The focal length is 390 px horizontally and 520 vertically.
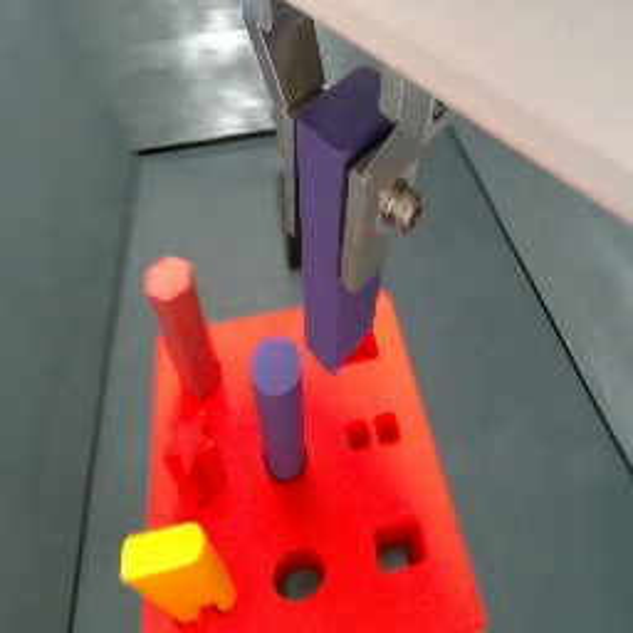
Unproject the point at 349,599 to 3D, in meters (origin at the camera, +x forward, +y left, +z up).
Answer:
(0.266, -0.028, -0.145)

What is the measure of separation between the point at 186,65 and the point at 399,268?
1.308 ft

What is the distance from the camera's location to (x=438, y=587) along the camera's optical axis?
10.58 inches

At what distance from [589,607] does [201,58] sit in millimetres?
672

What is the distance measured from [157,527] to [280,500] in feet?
0.307

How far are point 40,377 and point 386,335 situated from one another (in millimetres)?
323

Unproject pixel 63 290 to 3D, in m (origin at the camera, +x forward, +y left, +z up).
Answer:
(0.403, 0.258, 0.023)

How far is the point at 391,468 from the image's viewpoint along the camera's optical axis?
309 mm

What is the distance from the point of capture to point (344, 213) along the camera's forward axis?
5.08 inches

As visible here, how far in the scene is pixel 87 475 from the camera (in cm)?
35.6

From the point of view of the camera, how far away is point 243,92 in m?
0.600

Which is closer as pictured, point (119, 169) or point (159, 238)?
point (159, 238)

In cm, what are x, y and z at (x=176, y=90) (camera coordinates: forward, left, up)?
(58.7, 20.2, 26.2)

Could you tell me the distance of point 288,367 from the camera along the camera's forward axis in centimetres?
23.6

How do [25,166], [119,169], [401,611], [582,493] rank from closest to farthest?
[401,611] < [582,493] < [25,166] < [119,169]

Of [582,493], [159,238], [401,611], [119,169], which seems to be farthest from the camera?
[119,169]

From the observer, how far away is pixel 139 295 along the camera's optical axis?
0.462 m

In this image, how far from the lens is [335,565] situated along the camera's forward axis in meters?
0.276

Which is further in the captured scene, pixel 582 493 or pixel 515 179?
pixel 515 179

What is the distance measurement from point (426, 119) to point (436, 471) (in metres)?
0.257

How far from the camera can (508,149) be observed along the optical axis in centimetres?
53.2

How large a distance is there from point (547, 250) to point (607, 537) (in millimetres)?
240

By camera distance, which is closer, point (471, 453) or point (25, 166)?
point (471, 453)
